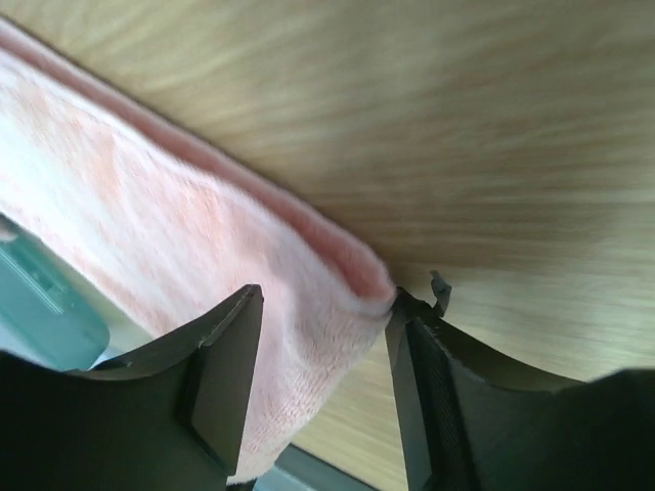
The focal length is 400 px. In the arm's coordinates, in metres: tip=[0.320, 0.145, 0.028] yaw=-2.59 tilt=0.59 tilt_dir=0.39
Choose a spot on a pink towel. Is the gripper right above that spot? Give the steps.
Pink towel: pixel (156, 215)
Where the gripper would land: (321, 293)
Offset right in the picture ≈ -0.091 m
Offset up in the picture ≈ -0.004 m
Picture right, in the arm's axes = (cos(yaw), sin(yaw)) = (cos(-2.59), sin(-2.59)) = (-0.852, -0.524)
Picture up, in the arm's axes = (-sin(yaw), cos(yaw)) = (0.524, -0.852)
Move = offset right · picture right + offset up · picture up = -0.091 · (-0.852, -0.524) + (-0.004) · (0.524, -0.852) = (0.075, 0.051) m
Goal = tip + move = (0.320, 0.145) + (0.075, 0.051) = (0.395, 0.196) m
Distance to move = √(0.075² + 0.051²) = 0.091 m
Lined up (within 0.02 m)? 0.091 ≥ 0.02, so no
